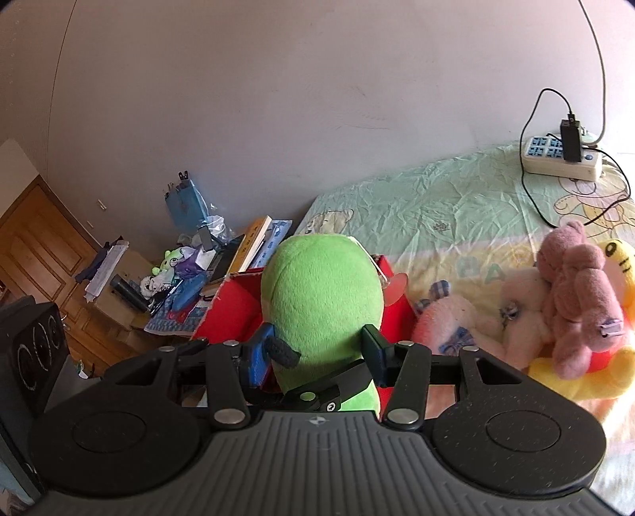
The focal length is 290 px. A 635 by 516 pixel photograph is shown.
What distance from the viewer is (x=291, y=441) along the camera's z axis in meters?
0.049

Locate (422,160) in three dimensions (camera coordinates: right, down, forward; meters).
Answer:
(0.247, -0.235, 0.657)

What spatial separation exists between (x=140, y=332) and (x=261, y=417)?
57.46 inches

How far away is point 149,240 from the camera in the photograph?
152.5cm

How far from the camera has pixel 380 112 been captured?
1.984 feet

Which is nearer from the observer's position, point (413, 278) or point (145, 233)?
point (413, 278)

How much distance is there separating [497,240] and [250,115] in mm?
669

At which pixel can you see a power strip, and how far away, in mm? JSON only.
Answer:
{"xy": [560, 159], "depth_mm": 368}

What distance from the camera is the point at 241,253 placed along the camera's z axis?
2.554 feet

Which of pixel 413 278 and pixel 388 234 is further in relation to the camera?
pixel 388 234

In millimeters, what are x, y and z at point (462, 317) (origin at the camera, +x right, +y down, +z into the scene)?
(154, 65, 289)

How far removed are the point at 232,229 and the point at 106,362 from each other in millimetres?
2091

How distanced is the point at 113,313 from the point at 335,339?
1.378 meters

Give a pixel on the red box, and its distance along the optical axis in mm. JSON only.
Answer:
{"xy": [234, 306], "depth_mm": 496}

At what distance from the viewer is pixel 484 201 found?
18.36 inches

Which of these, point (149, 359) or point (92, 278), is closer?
point (149, 359)

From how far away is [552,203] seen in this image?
1.208ft

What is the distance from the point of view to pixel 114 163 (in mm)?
1105

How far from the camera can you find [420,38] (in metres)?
0.440
